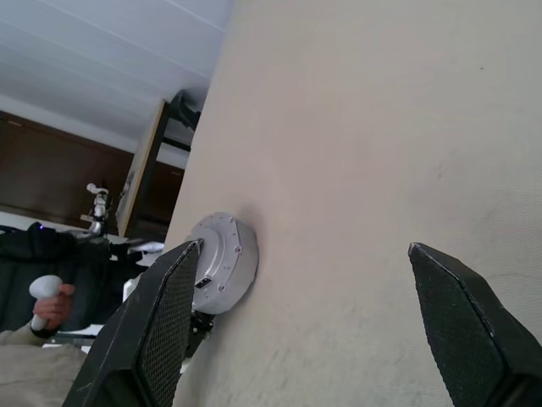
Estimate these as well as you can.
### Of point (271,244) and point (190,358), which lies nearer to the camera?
point (271,244)

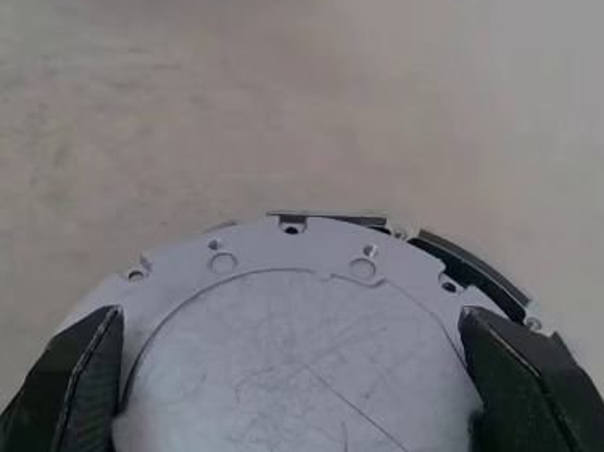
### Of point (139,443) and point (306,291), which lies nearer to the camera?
point (139,443)

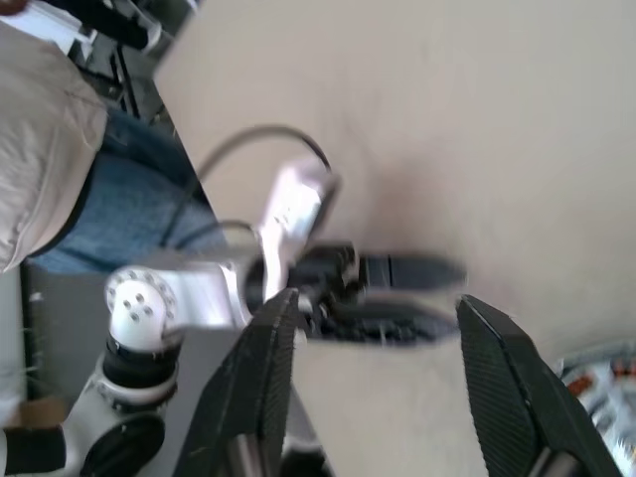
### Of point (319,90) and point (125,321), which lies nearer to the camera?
point (125,321)

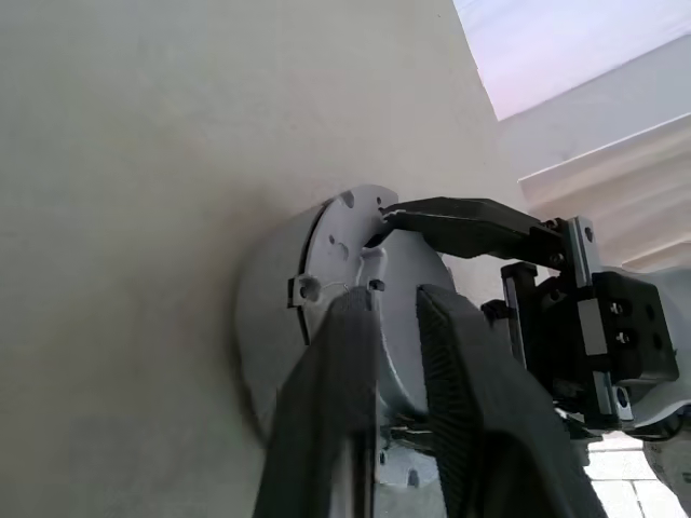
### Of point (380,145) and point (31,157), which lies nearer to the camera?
point (31,157)

